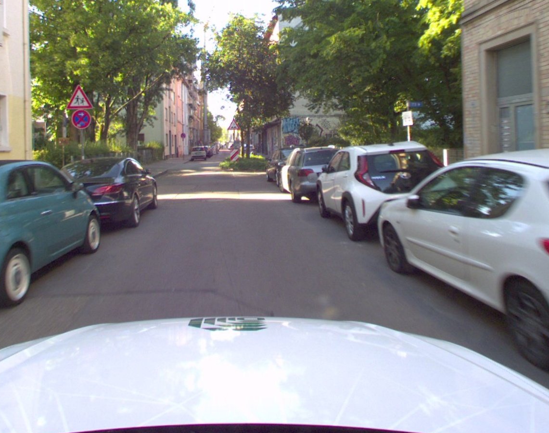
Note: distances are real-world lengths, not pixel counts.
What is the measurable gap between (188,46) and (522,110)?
20021mm

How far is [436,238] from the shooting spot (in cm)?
482

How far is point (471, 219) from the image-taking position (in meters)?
4.23

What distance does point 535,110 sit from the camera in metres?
8.91

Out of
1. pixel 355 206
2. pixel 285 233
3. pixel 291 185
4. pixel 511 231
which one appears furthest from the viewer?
pixel 291 185

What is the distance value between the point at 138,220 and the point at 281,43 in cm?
2101

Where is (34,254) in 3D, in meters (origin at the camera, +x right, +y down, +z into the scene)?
(-2.70, 0.43, 5.07)

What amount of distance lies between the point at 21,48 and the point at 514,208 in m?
14.3

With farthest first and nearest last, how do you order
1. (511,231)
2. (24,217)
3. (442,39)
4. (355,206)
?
(442,39) → (355,206) → (24,217) → (511,231)

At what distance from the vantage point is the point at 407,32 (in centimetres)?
1696

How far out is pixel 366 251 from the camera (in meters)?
7.25

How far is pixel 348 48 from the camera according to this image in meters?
13.9

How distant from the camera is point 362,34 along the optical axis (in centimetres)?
1519

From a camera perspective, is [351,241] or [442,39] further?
[442,39]

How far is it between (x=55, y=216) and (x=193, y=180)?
15206 millimetres

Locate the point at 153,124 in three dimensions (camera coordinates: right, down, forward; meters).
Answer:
(-10.50, -7.67, 38.16)

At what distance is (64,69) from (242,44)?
41.7ft

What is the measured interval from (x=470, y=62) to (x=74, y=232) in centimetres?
934

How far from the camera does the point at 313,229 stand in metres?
8.73

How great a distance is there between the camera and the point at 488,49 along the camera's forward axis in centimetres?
1022

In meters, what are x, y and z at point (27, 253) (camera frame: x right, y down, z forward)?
(-2.67, 0.40, 4.86)

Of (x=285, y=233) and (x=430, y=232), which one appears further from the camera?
(x=285, y=233)

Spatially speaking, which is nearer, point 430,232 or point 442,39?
point 430,232
